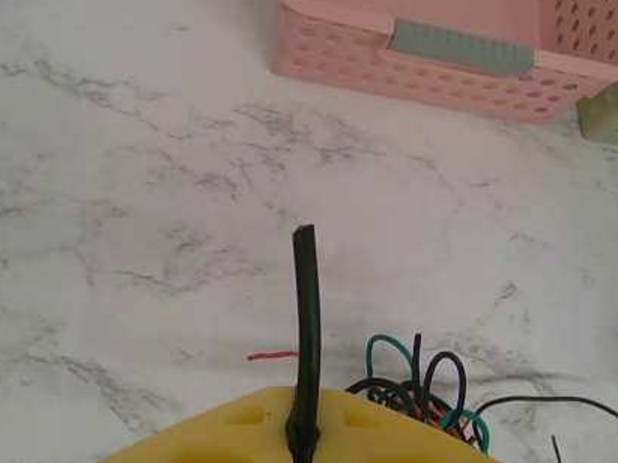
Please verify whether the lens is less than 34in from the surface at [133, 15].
yep
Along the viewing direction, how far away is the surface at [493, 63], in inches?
approx. 12.6in
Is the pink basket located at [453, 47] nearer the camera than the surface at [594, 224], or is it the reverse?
the pink basket located at [453, 47]
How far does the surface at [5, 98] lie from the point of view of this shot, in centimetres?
approx. 33.8cm
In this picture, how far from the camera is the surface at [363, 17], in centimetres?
approx. 30.7cm
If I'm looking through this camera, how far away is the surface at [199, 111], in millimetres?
approx. 360mm
